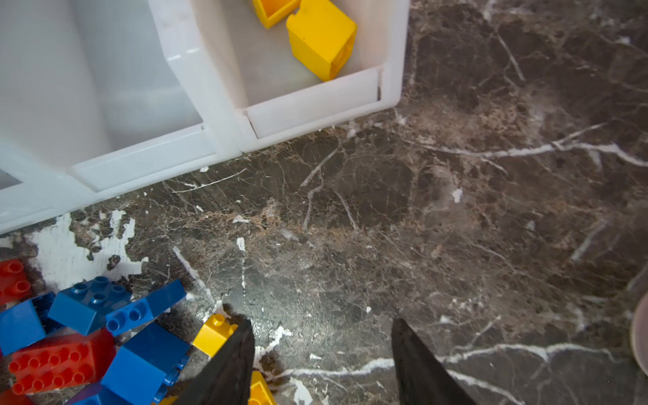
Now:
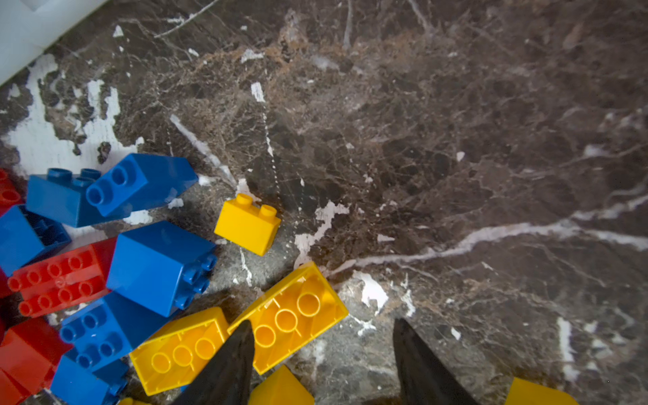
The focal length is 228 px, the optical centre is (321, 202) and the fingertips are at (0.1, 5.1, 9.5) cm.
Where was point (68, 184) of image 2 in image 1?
[86, 302]
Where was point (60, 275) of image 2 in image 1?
[58, 364]
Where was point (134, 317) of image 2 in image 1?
out of view
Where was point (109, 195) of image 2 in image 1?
[122, 324]
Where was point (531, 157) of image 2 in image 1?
[410, 317]
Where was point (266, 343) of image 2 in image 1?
out of view
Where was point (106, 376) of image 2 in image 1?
out of view
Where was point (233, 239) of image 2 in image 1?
[205, 351]
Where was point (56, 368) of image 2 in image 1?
out of view
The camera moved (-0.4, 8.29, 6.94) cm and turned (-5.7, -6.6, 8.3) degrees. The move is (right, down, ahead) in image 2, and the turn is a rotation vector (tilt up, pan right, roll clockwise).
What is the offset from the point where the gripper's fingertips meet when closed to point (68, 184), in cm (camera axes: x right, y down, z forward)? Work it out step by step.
Match in image 1: (86, 302)
Lens distortion: small
Corrected for the turn = (86, 302) rotated by (5.7, 6.6, -8.3) degrees = (155, 294)
Parallax in y = 294 - 184 = 110 px
Pixels from centre = 294 - 202 = 92 px
Depth = (focal length * move down - pixels from centre * move ahead) / parallax = (228 * 8.29 - 92 * 6.94) / 110 = (1890.12 - 638.48) / 110 = 1251.64 / 110 = 11.4 cm
Right of the camera = (x - centre x) * depth / focal length = (68 - 321) * 11.4 / 228 = -12.7 cm
Down from the camera = (y - centre y) * depth / focal length = (184 - 202) * 11.4 / 228 = -0.9 cm
Offset = (right, down, depth) - fingertips = (-12.7, -0.9, 11.4) - (0.1, 5.1, 9.5) = (-12.8, -6.0, 1.9) cm
Between the fingers? no
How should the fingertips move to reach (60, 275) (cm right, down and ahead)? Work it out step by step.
Match in image 1: (58, 364)
Lens distortion: small
Corrected for the turn = (58, 364) rotated by (5.7, 6.6, -8.3) degrees = (145, 346)
Parallax in x = 145 - 60 = 85 px
Pixels from centre = 145 - 321 = -176 px
Depth = (focal length * move right - pixels from centre * move ahead) / parallax = (228 * (-0.4) - (-176) * 6.94) / 85 = (-91.2 - (-1221.44)) / 85 = 1130.24 / 85 = 13.3 cm
Right of the camera ~ -15.3 cm
Down from the camera ~ 4.0 cm
Offset = (right, down, depth) - fingertips = (-15.3, 4.0, 13.3) - (0.1, 5.1, 9.5) = (-15.4, -1.1, 3.8) cm
Between the fingers? no
